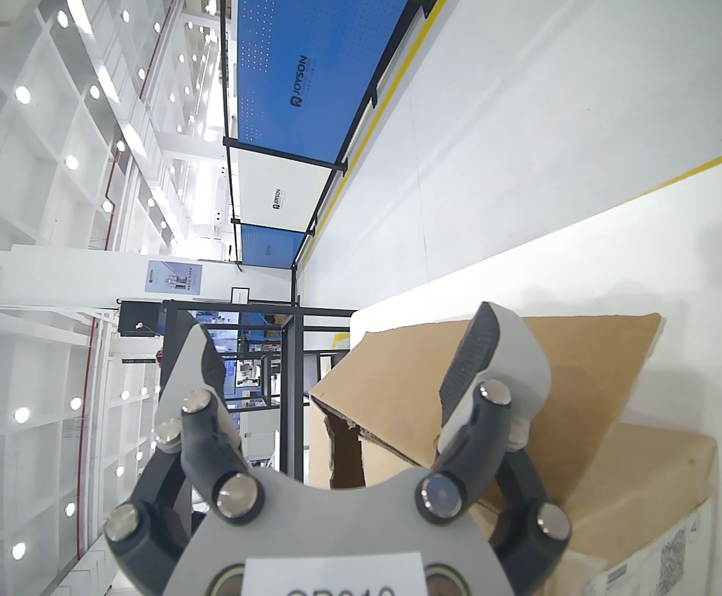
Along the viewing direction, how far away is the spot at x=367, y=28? ~5 ft.
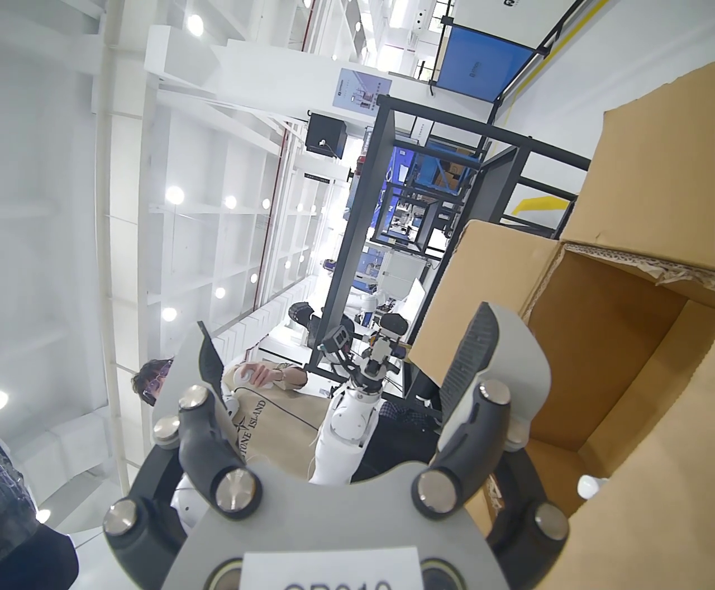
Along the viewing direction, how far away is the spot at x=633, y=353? ~1 ft.
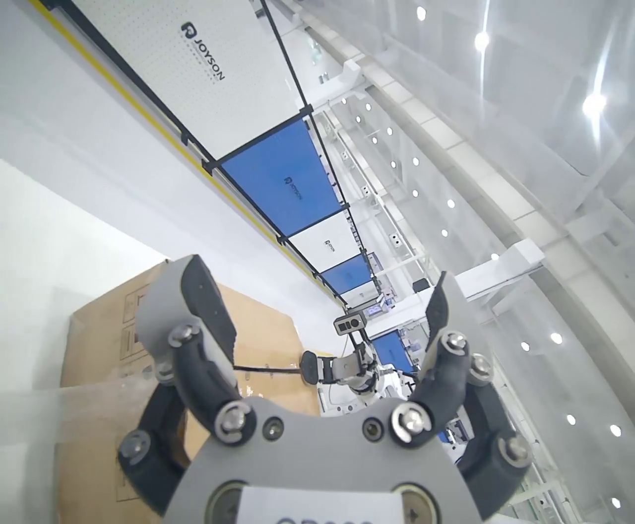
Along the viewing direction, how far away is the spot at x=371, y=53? ~21 ft.
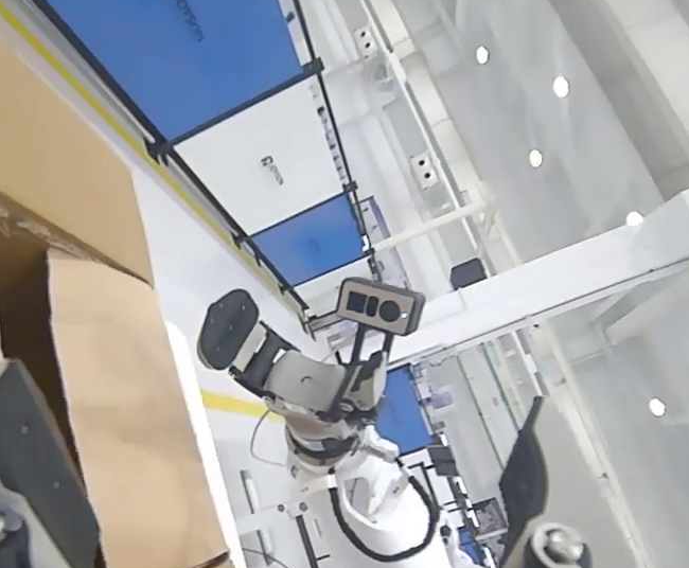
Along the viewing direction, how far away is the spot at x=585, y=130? ~18 ft.
